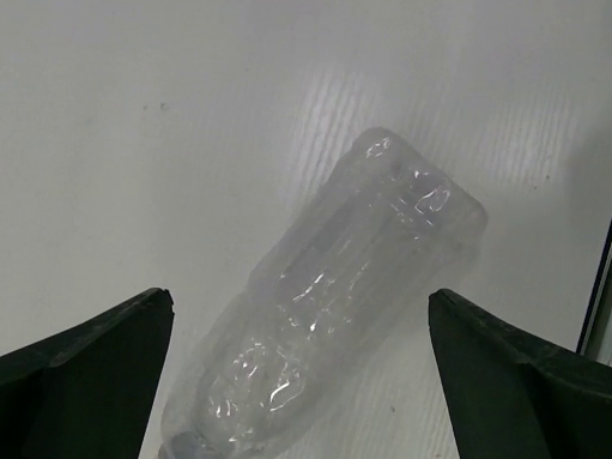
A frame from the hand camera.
Q1. i need the depth for the spot at x=241, y=348
No need to be exact.
A1. ~25cm.

Q2. Depth reading at the spot at x=222, y=290? No need to be exact.
A2. ~25cm.

Q3. Tell me the depth offset from the spot at x=569, y=270 to the spot at x=28, y=265. No need to be exact.
A3. ~4cm.

Q4. From the camera's point of view, is the spot at x=515, y=372 or the spot at x=383, y=177 farther away?
A4. The spot at x=383, y=177.

Q5. Please tell me the depth of the spot at x=321, y=397 as seen from the camera. No need to be exact.
A5. ~24cm.

Q6. Distance from the spot at x=569, y=270 to the spot at x=241, y=348? No need to be exact.
A6. ~17cm.

